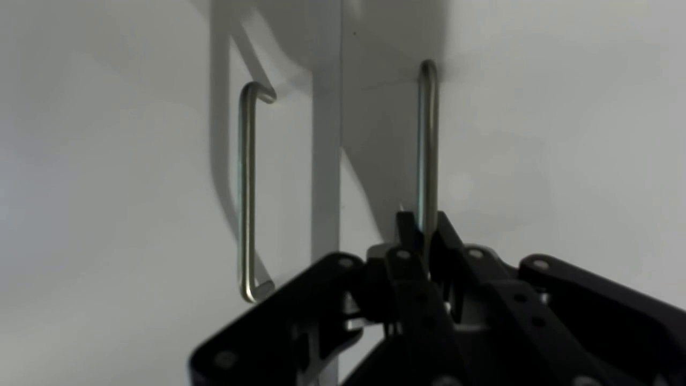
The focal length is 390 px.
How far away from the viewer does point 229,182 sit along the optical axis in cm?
19.9

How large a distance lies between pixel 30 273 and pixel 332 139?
196mm

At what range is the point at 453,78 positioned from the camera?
17.5 centimetres

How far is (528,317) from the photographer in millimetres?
91

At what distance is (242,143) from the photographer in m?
0.169

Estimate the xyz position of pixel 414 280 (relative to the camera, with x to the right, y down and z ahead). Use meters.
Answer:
(0.018, 0.023, 0.106)

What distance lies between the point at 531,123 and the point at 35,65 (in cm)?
27.2

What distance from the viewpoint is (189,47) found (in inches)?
8.05

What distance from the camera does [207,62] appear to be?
202 mm

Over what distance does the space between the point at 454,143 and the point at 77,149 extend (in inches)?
8.04

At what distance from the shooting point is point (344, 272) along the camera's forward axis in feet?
0.379

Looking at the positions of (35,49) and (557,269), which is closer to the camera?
(557,269)

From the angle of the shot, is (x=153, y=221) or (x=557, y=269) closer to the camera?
(x=557, y=269)

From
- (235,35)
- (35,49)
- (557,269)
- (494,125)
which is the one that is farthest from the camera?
(35,49)

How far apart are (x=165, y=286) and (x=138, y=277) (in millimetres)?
17

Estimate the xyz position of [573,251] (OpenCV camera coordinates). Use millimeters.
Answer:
(96, 24, 166)

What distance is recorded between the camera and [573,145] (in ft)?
0.543

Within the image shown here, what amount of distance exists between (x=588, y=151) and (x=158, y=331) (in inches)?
8.88

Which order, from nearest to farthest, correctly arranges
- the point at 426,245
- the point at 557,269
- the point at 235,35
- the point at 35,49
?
the point at 557,269 < the point at 426,245 < the point at 235,35 < the point at 35,49

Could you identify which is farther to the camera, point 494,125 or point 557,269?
point 494,125

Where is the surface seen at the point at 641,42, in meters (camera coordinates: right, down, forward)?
(0.120, -0.062, 0.160)

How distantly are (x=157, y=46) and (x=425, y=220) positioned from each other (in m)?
0.168

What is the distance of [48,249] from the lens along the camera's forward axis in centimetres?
22.6
